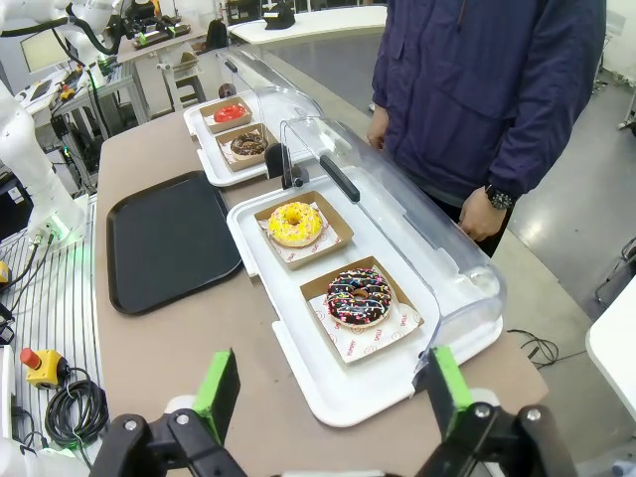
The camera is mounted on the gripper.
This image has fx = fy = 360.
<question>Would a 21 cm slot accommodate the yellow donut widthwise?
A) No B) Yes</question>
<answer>B</answer>
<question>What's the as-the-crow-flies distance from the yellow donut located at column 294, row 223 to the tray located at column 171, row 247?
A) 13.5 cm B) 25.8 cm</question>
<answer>B</answer>
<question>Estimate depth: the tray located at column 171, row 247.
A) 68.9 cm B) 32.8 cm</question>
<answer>A</answer>
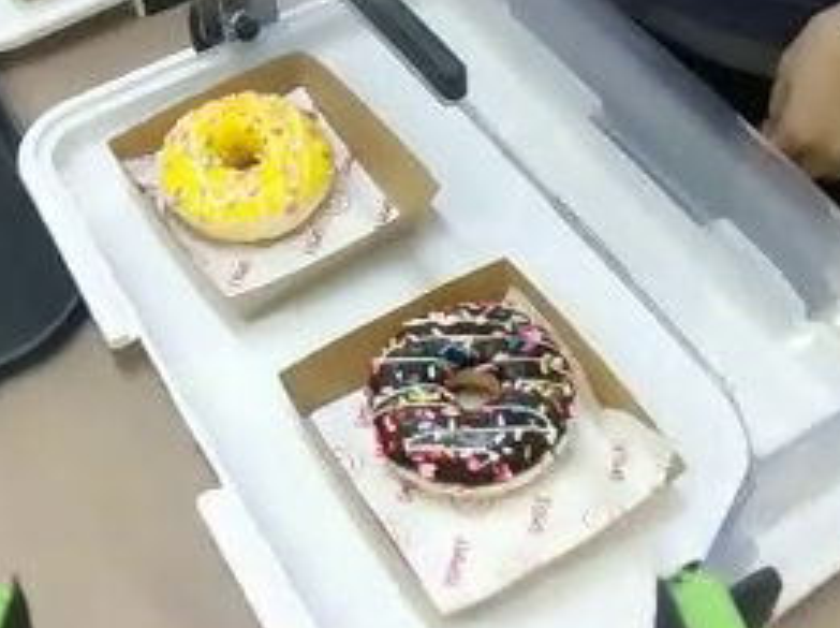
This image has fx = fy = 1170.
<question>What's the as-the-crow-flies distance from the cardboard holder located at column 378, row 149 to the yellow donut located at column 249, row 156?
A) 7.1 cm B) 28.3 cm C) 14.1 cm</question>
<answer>A</answer>
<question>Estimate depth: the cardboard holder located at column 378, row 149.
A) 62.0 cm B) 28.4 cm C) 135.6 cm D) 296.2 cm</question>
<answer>A</answer>
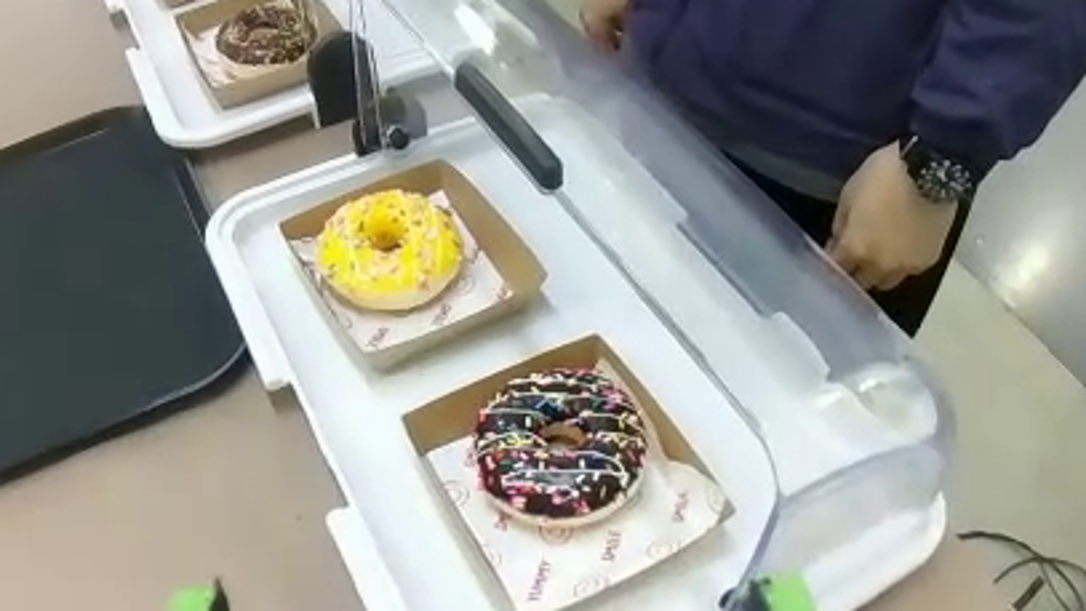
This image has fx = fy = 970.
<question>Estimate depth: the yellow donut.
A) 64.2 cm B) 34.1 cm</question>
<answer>A</answer>
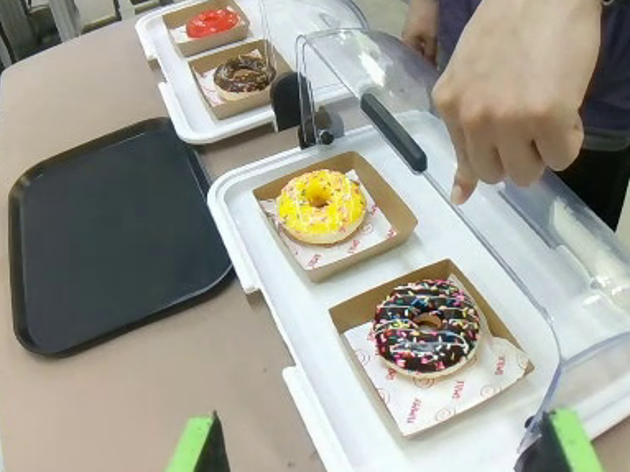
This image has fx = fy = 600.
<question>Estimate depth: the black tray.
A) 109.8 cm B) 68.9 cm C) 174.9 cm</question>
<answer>B</answer>
